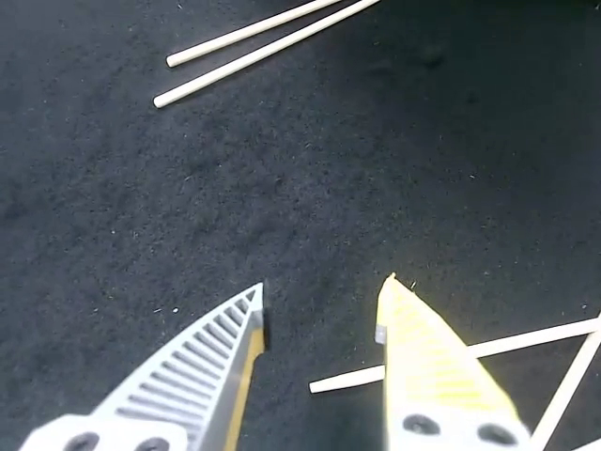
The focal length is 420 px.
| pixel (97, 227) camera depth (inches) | 7.9 |
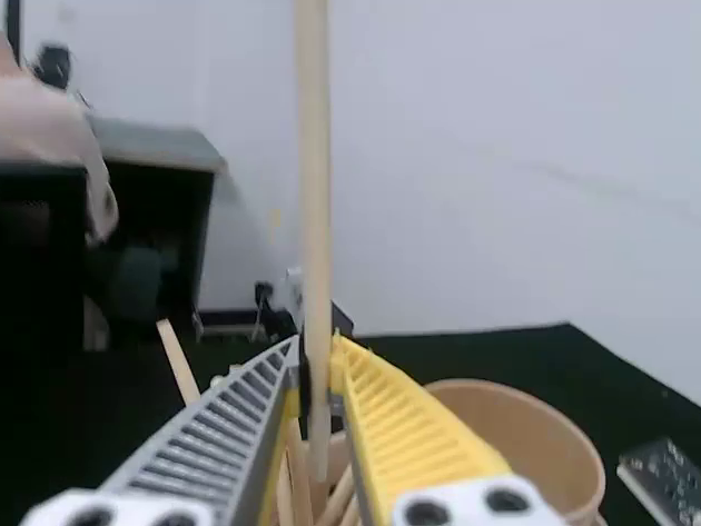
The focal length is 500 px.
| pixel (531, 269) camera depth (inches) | 32.7 |
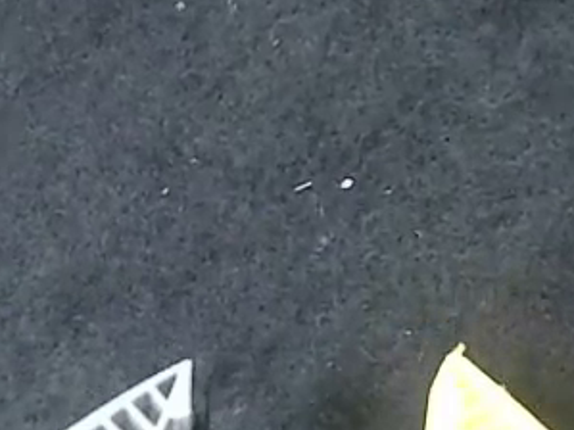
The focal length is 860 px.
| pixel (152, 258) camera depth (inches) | 6.3 |
